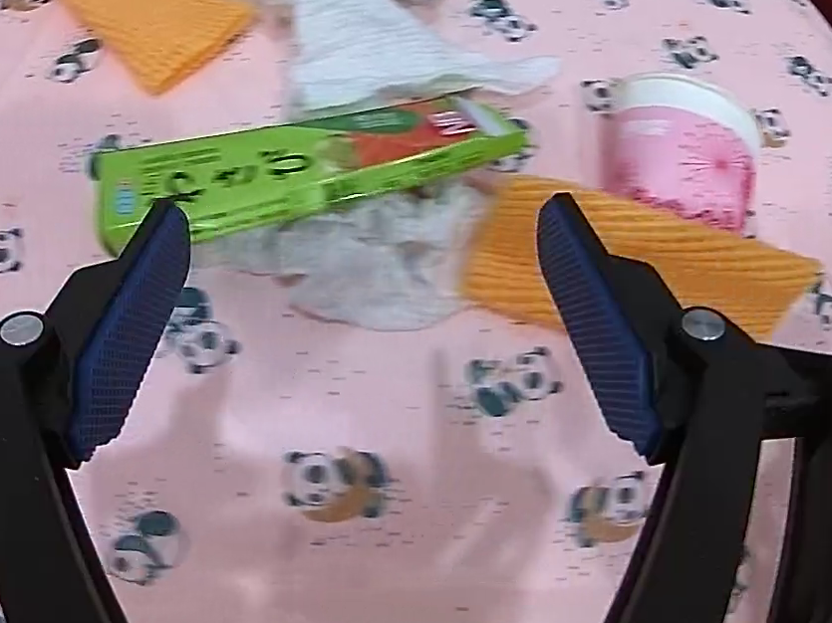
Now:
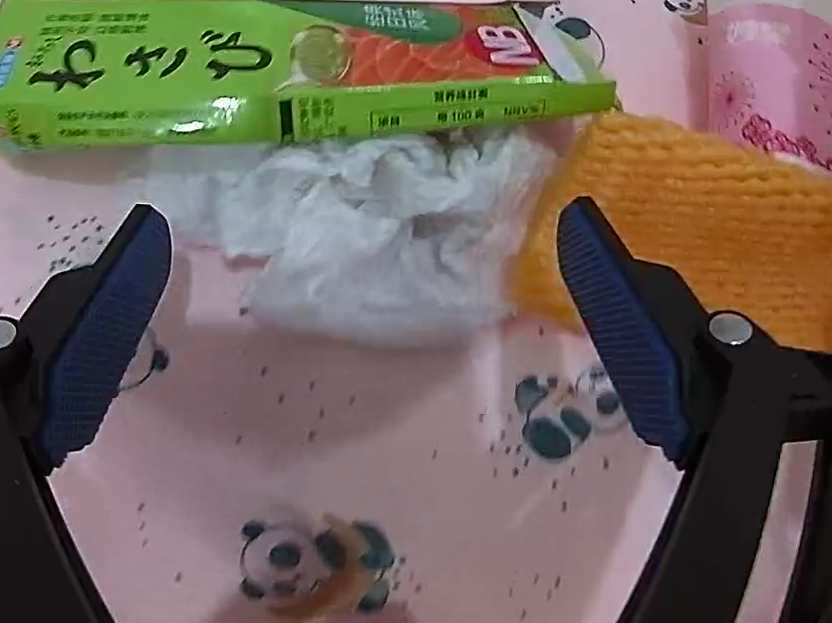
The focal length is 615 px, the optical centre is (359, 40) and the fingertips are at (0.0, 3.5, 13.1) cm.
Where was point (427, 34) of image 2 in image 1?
[400, 126]
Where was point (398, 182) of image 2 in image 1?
[387, 223]
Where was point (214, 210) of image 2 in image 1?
[272, 248]
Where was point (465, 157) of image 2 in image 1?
[429, 205]
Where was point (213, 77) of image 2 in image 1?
[275, 179]
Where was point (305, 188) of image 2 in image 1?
[328, 230]
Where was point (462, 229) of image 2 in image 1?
[430, 252]
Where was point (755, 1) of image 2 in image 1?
[647, 105]
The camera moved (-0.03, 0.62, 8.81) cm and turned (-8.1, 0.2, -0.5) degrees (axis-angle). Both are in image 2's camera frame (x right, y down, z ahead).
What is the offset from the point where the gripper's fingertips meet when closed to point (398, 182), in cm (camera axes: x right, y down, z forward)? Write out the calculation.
In image 1: (387, 223)
Lens distortion: too large to triangulate
Depth by eye ≈ 14.1 cm
Right of the camera = (x − centre x) × depth ÷ focal length = (398 − 359) × 14.1 ÷ 615 = 0.9 cm
Down from the camera = (y − centre y) × depth ÷ focal length = (182 − 40) × 14.1 ÷ 615 = 3.3 cm
From the fingertips = (right, down, depth) − fingertips = (0.9, 3.3, 14.1) − (0.0, 3.5, 13.1) = (0.9, -0.2, 1.0) cm
Would the fingertips close on that exact spot? maybe
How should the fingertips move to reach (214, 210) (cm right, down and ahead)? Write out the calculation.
In image 1: (272, 248)
Lens distortion: small
With the camera's turn undone = (272, 248) rotated by (8.1, -0.2, 0.5) degrees = (272, 154)
Parallax in x = 272 − 214 = 58 px
Pixels from centre = 272 − 359 = -87 px
Depth = (focal length × move right − pixels from centre × move ahead) ÷ parallax = (615 × (-0.03) − (-87) × 8.81) ÷ 58 = (-18.45 − (-766.47)) ÷ 58 = 748.02 ÷ 58 = 12.9 cm
Right of the camera ≈ -3.2 cm
Down from the camera ≈ 3.7 cm
From the fingertips = (right, down, depth) − fingertips = (-3.2, 3.7, 12.9) − (0.0, 3.5, 13.1) = (-3.2, 0.2, -0.2) cm
Would the fingertips close on that exact spot? maybe
